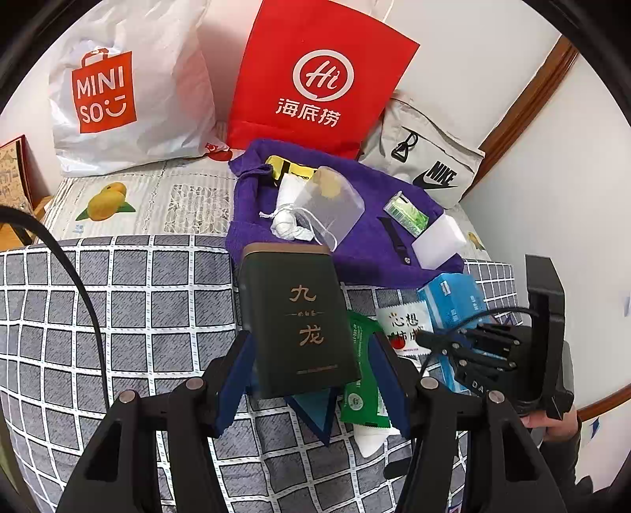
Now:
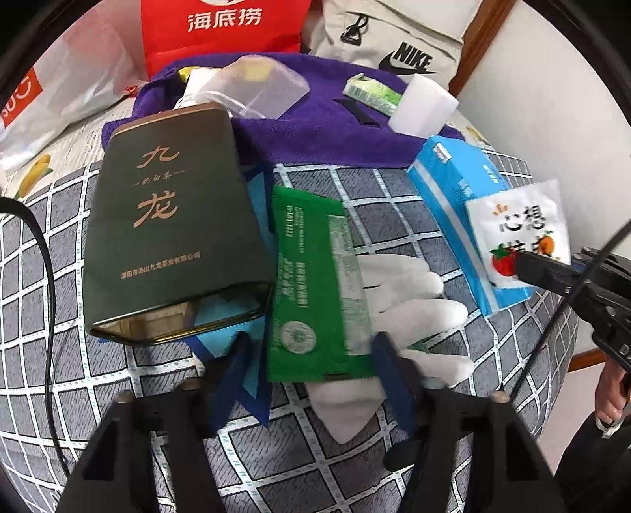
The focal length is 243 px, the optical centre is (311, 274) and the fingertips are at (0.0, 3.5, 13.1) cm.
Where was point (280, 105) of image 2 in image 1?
[345, 226]
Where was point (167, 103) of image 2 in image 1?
[258, 195]
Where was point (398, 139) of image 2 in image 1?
[420, 274]
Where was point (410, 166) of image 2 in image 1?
[421, 288]
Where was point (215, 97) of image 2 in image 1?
[306, 215]
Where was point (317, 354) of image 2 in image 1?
[362, 411]
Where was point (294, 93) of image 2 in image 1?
[355, 215]
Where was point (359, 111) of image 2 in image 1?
[394, 232]
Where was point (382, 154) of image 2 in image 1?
[407, 282]
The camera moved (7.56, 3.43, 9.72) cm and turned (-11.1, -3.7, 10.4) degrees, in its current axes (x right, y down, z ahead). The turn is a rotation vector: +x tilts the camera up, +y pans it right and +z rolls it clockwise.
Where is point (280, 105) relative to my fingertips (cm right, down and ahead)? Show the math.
In image 1: (345, 226)
Lens distortion: too large to triangulate
Estimated depth ≈ 18.8 cm
Right of the camera ≈ -3.0 cm
Down from the camera ≈ -16.0 cm
From the fingertips = (right, down, depth) - fingertips = (-3.0, -16.0, 18.8) - (0.0, 3.5, 13.1) = (-3.0, -19.5, 5.7) cm
Is that point where the fingertips would close? no
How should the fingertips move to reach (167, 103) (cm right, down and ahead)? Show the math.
In image 1: (258, 195)
Lens distortion: too large to triangulate
Estimated depth ≈ 16.5 cm
Right of the camera ≈ -14.4 cm
Down from the camera ≈ -17.0 cm
From the fingertips = (right, down, depth) - fingertips = (-14.4, -17.0, 16.5) - (0.0, 3.5, 13.1) = (-14.4, -20.5, 3.4) cm
Is that point where the fingertips would close? no
